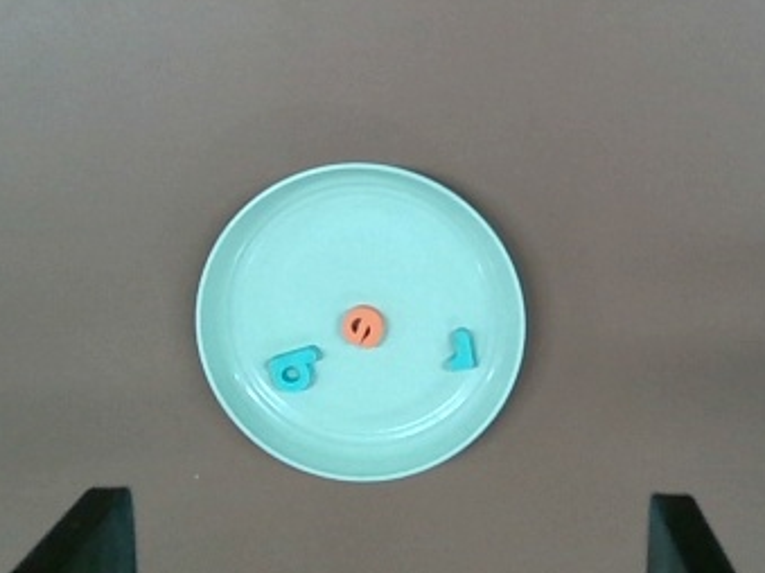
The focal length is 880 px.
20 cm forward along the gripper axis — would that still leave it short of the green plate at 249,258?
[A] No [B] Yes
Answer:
[B] Yes
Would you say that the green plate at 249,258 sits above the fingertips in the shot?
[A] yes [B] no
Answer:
[A] yes
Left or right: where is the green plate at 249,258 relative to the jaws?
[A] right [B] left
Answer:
[B] left
